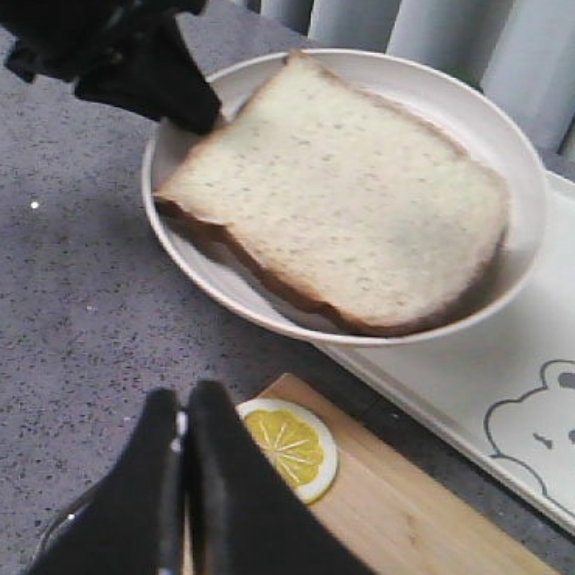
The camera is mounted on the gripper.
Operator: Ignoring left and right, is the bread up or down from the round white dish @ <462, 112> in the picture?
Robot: down
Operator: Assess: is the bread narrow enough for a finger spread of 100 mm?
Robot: No
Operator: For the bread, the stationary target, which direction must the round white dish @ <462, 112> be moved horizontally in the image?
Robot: left
